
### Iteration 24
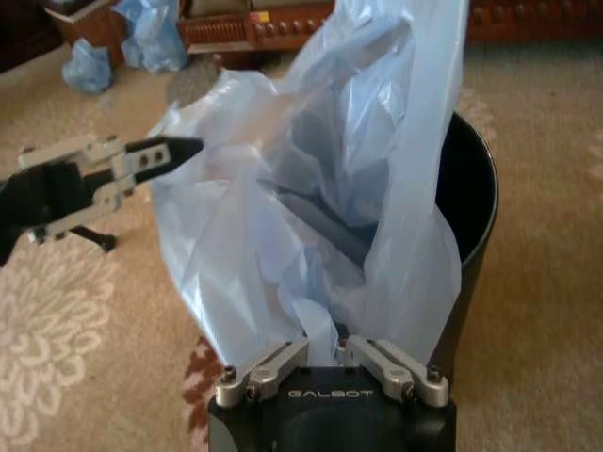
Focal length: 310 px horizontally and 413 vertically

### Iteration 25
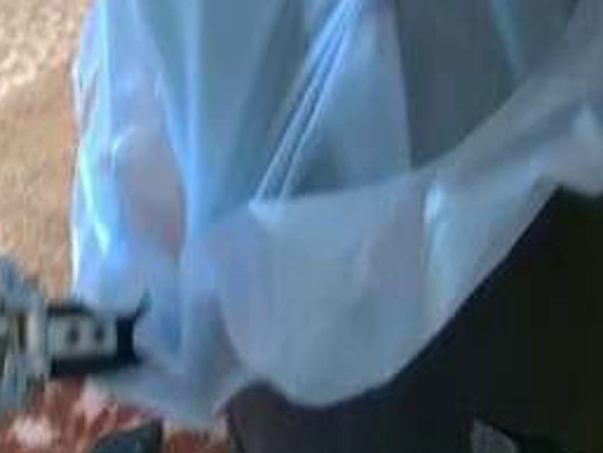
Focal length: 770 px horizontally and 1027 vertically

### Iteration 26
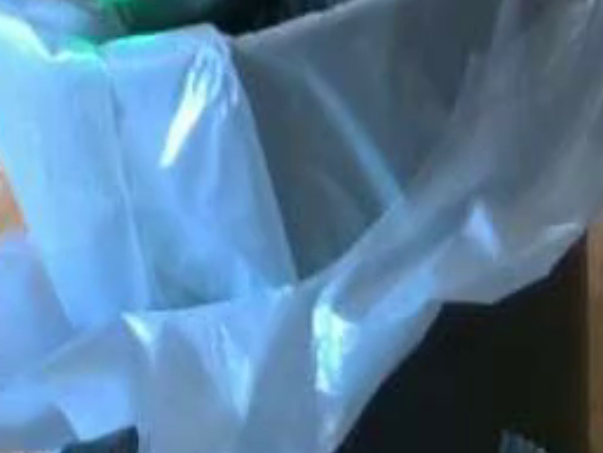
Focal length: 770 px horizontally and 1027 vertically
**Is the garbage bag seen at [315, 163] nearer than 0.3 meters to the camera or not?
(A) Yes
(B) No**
(A)

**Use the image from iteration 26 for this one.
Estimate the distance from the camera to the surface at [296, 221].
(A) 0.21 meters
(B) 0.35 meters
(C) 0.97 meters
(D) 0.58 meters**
(A)

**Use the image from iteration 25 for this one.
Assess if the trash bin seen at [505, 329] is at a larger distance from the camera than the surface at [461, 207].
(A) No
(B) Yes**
(B)

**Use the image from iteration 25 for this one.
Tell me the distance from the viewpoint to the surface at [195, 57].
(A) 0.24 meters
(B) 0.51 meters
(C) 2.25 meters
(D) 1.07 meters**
(A)

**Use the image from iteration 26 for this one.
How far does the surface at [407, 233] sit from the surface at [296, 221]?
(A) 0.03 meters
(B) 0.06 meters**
(A)

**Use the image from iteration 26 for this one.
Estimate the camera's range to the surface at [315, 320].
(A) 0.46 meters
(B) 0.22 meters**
(B)

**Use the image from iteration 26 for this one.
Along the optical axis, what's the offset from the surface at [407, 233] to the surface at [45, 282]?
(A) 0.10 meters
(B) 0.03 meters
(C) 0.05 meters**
(C)

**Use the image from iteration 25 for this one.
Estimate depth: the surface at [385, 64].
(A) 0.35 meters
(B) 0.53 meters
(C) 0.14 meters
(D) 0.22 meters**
(D)

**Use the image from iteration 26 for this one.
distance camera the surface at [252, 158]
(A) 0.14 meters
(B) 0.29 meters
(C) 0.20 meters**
(C)

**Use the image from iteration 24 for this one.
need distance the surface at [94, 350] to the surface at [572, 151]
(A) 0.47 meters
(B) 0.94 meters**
(B)

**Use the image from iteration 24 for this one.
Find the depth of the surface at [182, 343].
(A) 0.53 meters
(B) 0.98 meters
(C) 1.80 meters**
(A)

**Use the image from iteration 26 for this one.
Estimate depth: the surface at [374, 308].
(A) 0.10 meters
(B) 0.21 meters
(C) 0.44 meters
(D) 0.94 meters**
(B)

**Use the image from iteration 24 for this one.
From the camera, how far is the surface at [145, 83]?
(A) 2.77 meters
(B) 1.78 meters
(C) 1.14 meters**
(C)

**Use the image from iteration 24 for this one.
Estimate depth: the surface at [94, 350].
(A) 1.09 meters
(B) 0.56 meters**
(B)

